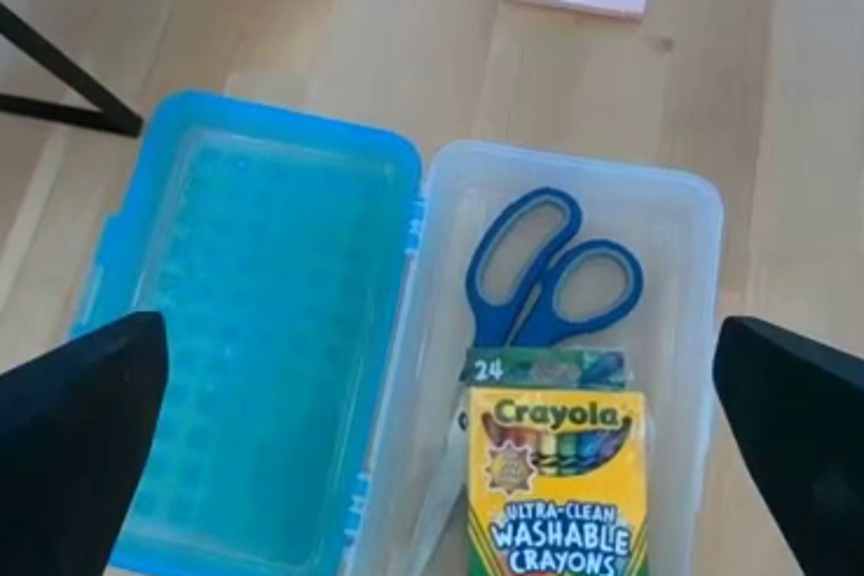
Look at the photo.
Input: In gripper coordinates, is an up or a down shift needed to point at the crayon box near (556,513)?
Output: In gripper coordinates, pointing straight at the crayon box near (556,513) requires the gripper to move down.
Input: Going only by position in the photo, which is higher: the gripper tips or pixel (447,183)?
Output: Pixel (447,183) is higher in the photo.
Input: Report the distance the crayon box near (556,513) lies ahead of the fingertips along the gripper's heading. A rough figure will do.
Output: To be level with the crayon box near (556,513), the gripper must still advance 0.15 meters.
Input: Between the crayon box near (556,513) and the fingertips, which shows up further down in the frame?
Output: In the frame, the crayon box near (556,513) appears further down.
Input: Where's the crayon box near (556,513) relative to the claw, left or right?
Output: For alignment with the crayon box near (556,513), the direction of travel is right.
